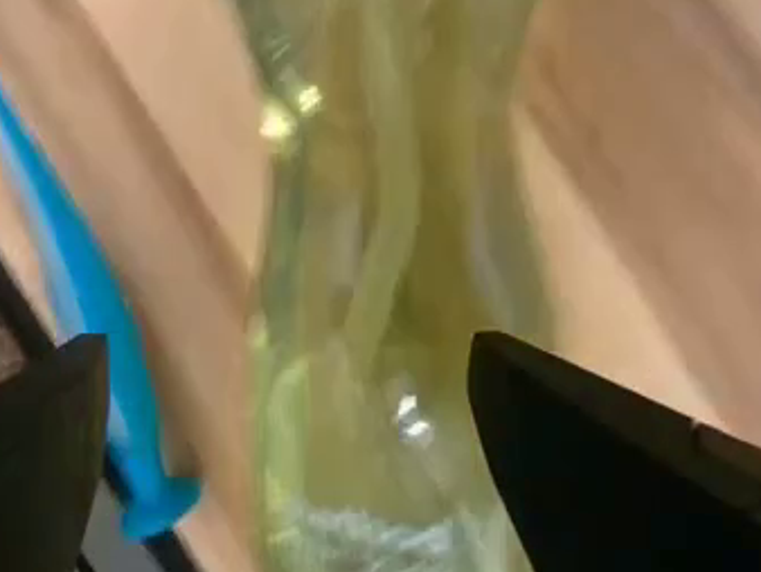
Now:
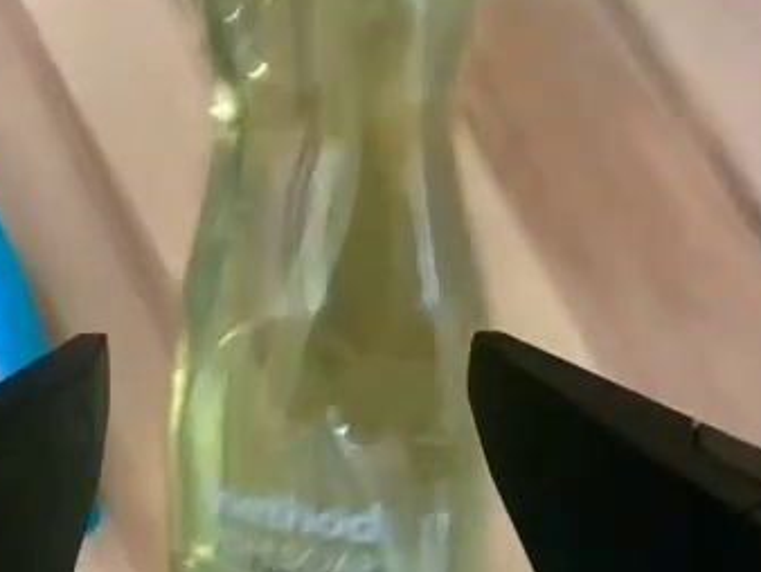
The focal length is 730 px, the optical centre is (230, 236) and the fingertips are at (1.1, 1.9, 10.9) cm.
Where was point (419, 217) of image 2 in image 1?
[484, 221]
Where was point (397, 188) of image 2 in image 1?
[457, 193]
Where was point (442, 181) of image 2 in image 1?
[508, 180]
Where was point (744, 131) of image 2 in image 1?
out of view
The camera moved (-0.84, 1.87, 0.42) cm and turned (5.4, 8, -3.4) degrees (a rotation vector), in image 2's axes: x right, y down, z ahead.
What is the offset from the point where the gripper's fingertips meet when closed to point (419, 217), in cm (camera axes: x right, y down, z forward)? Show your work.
In image 1: (484, 221)
Lens distortion: small
With the camera's turn undone = (484, 221) rotated by (-5.4, -8, 3.4) degrees = (373, 301)
Shift in y = 301 - 217 = 84 px
Pixels from centre = 301 - 236 = 65 px
Depth = (focal length * move down - pixels from centre * move ahead) / shift = (730 * 1.87 - 65 * 0.42) / 84 = (1365.1 - 27.3) / 84 = 1337.8 / 84 = 15.9 cm
Right of the camera = (x - centre x) * depth / focal length = (419 - 230) * 15.9 / 730 = 4.1 cm
Down from the camera = (y - centre y) * depth / focal length = (217 - 236) * 15.9 / 730 = -0.4 cm
From the fingertips = (right, down, depth) - fingertips = (4.1, -0.4, 15.9) - (1.1, 1.9, 10.9) = (3.0, -2.3, 5.0) cm
Between the fingers? no
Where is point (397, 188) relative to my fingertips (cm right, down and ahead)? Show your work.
In image 1: (457, 193)
Lens distortion: small
With the camera's turn undone = (457, 193) rotated by (-5.4, -8, 3.4) degrees = (349, 272)
Shift in y = 272 - 188 = 84 px
Pixels from centre = 272 - 236 = 36 px
Depth = (focal length * move down - pixels from centre * move ahead) / shift = (730 * 1.87 - 36 * 0.42) / 84 = (1365.1 - 15.12) / 84 = 1349.98 / 84 = 16.1 cm
Right of the camera = (x - centre x) * depth / focal length = (397 - 230) * 16.1 / 730 = 3.7 cm
Down from the camera = (y - centre y) * depth / focal length = (188 - 236) * 16.1 / 730 = -1.1 cm
From the fingertips = (right, down, depth) - fingertips = (3.7, -1.1, 16.1) - (1.1, 1.9, 10.9) = (2.6, -3.0, 5.2) cm
Between the fingers? no
